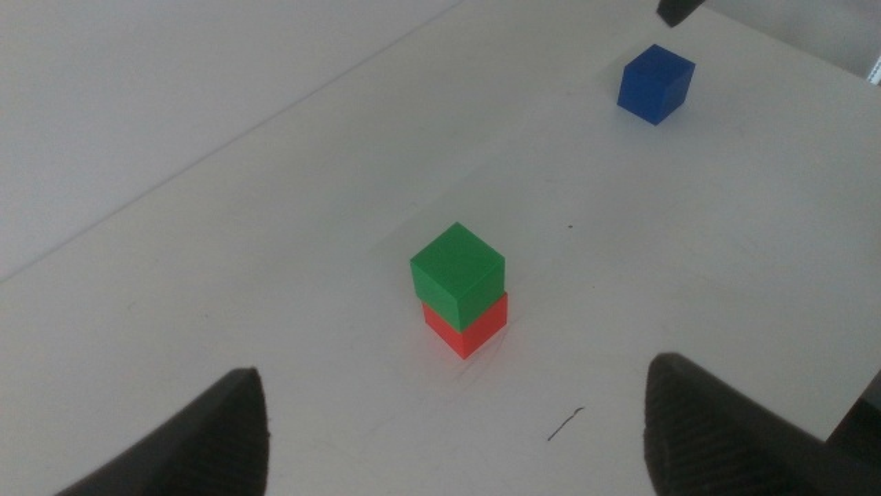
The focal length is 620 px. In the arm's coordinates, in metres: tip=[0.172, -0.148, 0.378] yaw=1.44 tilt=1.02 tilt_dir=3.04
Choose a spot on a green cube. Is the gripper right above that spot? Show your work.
Green cube: pixel (457, 267)
Where the gripper would land: below the image
Gap right in the image ≈ -0.005 m
Gap up in the image ≈ 0.216 m
Image right, in the arm's axes = (cos(yaw), sin(yaw)) = (cos(1.44), sin(1.44)) = (0.130, 0.991)
Image up, in the arm's axes = (-sin(yaw), cos(yaw)) = (-0.991, 0.130)
Move = gap right × image right + gap up × image up = -0.005 × (0.130, 0.991) + 0.216 × (-0.991, 0.130) = (-0.215, 0.023) m
New position = tip + move = (0.172, -0.148) + (-0.215, 0.023) = (-0.043, -0.125) m
Length of the move = √((-0.215)² + 0.023²) = 0.216 m
Lined up (within 0.02 m)? 0.216 ≥ 0.02, so no
